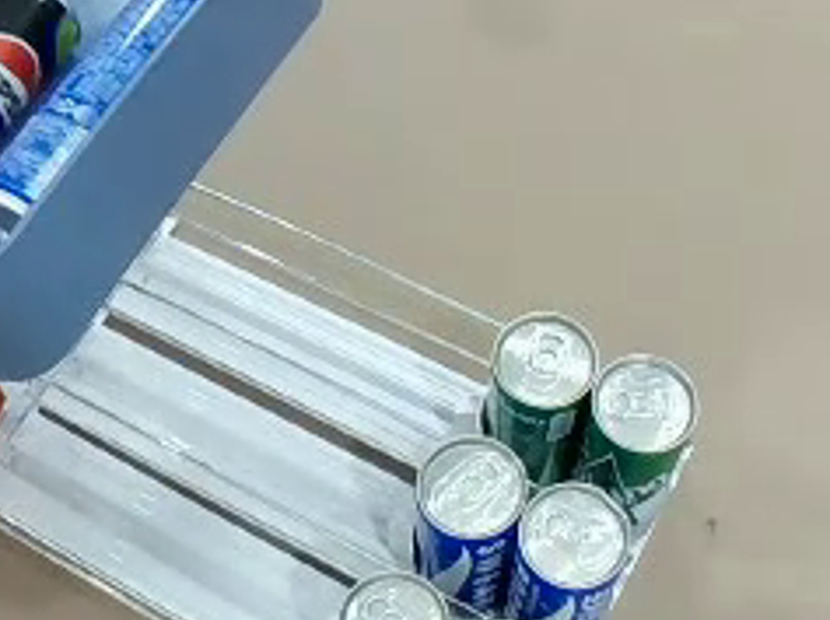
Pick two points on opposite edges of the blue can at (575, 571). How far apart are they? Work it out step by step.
Actual size ≈ 4.7 cm
Edge pixels: (520, 548), (613, 587)
Size in pixels = √((613 − 520)² + (587 − 548)²) = 101 px
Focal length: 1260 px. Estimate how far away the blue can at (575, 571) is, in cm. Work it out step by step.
Depth = focal length × actual size ÷ size in pixels = 1260 × 4.7 ÷ 101 = 58.6 cm
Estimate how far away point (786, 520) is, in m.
0.70
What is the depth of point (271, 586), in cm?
70.6
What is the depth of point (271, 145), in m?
0.84
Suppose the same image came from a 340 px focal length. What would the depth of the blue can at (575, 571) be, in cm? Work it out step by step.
Depth = focal length × actual size ÷ size in pixels = 340 × 4.7 ÷ 101 = 15.8 cm
